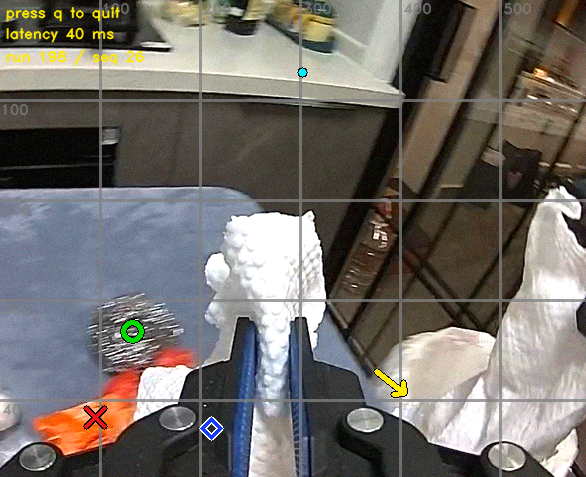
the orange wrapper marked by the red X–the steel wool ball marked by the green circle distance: 9.6 centimetres
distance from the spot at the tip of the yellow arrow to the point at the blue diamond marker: 38.6 centimetres
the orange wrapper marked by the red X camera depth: 27.4 centimetres
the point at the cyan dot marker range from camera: 94.1 centimetres
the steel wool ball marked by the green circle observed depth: 35.9 centimetres
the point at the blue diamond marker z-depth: 8.0 centimetres
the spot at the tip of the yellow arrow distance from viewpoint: 42.5 centimetres
